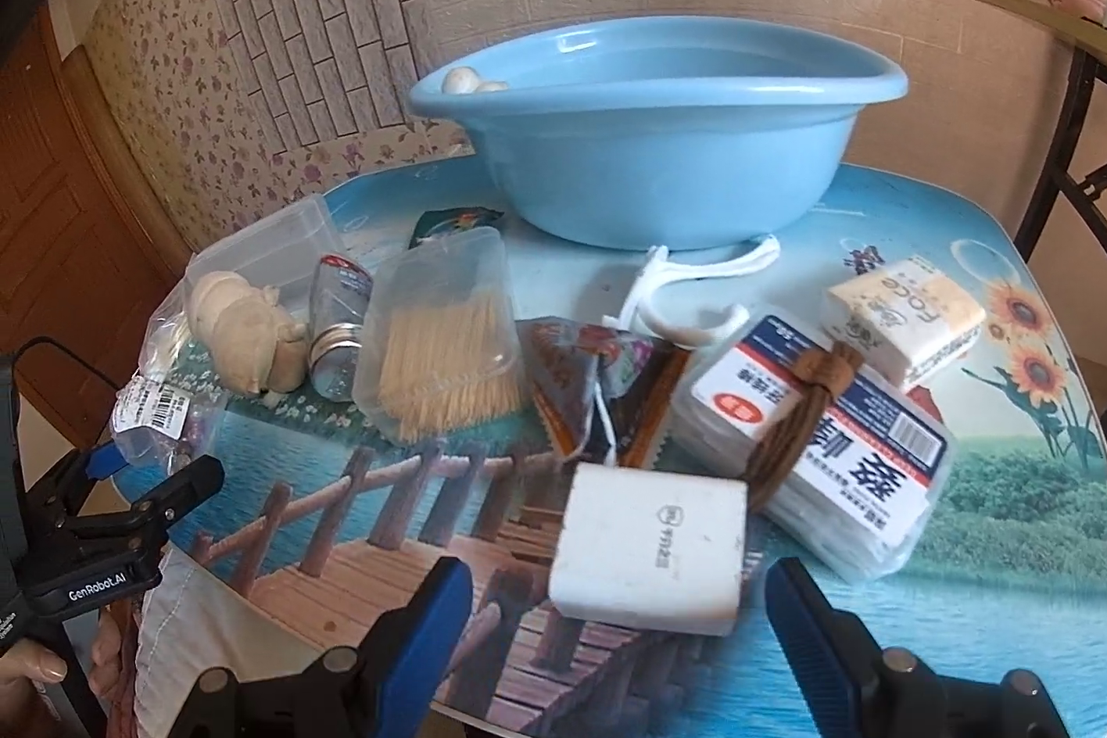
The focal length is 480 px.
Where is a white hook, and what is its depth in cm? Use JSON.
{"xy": [657, 271], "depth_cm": 18.7}
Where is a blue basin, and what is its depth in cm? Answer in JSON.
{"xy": [653, 130], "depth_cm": 14.2}
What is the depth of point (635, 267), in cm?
21.3
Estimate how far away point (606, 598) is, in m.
0.107
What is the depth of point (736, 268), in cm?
19.6
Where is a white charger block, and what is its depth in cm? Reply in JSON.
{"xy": [648, 553], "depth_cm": 11.0}
